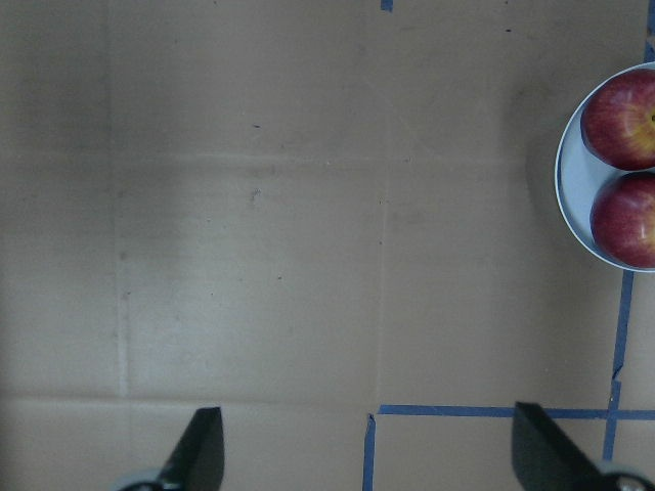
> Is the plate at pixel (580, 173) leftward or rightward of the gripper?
Right.
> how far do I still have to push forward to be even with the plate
27.6 centimetres.
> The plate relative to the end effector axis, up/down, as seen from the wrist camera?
Up: 9.8 centimetres.
